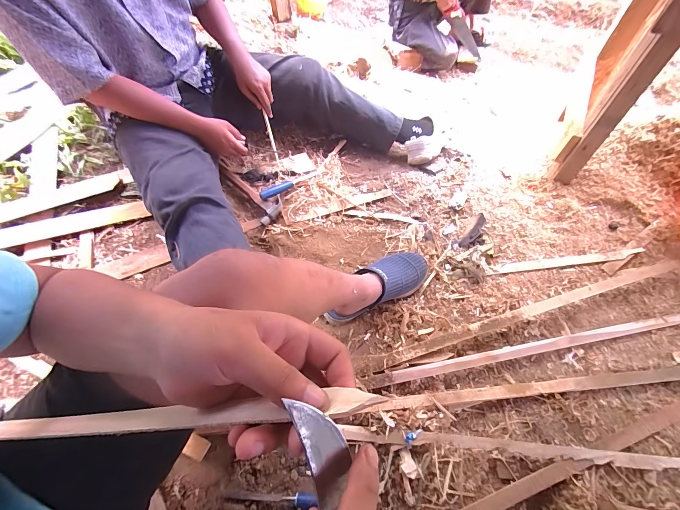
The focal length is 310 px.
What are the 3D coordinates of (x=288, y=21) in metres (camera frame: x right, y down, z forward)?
(-0.251, -1.134, 1.524)

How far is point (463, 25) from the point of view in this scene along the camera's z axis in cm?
220.3

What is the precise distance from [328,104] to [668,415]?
1.086 metres

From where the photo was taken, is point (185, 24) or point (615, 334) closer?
point (615, 334)

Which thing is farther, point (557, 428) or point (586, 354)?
point (586, 354)

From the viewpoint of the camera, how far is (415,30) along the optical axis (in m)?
1.982

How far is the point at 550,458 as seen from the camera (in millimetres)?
540

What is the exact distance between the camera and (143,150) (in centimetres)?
75.8

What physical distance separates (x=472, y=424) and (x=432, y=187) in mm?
634

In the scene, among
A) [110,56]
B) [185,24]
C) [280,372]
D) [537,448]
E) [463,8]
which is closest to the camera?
[280,372]

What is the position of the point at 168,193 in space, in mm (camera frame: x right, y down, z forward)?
(-386, -139, 706)

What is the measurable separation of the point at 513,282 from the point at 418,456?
17.88 inches

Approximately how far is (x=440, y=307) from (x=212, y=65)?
942 mm

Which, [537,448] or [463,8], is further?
[463,8]

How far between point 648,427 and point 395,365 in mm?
464

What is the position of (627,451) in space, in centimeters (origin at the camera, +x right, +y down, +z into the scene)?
(50.5, 34.5, 55.0)

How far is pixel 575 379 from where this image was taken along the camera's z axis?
24.25 inches

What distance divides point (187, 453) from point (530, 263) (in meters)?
0.844

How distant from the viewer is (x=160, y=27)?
0.804 m

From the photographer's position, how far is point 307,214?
89.0cm

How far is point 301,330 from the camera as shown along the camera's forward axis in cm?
20.1

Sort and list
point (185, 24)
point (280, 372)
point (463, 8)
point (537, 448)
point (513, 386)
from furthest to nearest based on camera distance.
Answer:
point (463, 8) → point (185, 24) → point (513, 386) → point (537, 448) → point (280, 372)

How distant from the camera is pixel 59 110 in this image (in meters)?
0.979
